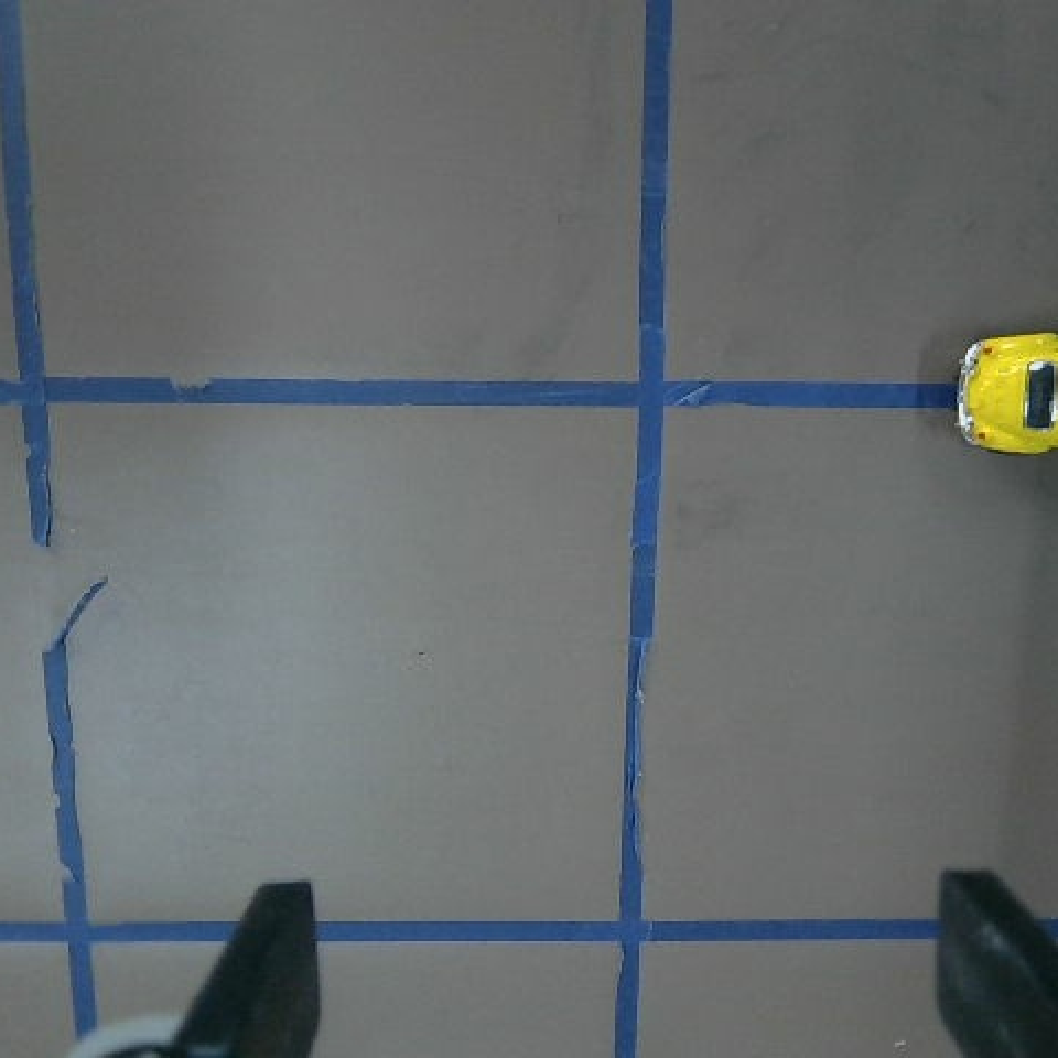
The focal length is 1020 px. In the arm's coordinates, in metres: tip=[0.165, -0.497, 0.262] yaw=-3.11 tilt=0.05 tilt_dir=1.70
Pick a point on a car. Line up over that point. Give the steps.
Car: pixel (1037, 395)
Going straight down, the gripper lands at: (572, 575)
Offset right in the picture ≈ 0.176 m
Offset up in the picture ≈ 0.072 m
Picture right, in the arm's axes = (cos(yaw), sin(yaw)) = (cos(-3.11), sin(-3.11)) = (-1.000, -0.032)
Picture up, in the arm's axes = (-sin(yaw), cos(yaw)) = (0.032, -1.000)
Move = offset right × picture right + offset up × picture up = 0.176 × (-1.000, -0.032) + 0.072 × (0.032, -1.000) = (-0.174, -0.078) m
Goal = tip + move = (0.165, -0.497) + (-0.174, -0.078) = (-0.009, -0.575) m
Distance to move = √((-0.174)² + (-0.078)²) = 0.191 m
Lined up before moving (within 0.02 m)? 0.191 ≥ 0.02, so no
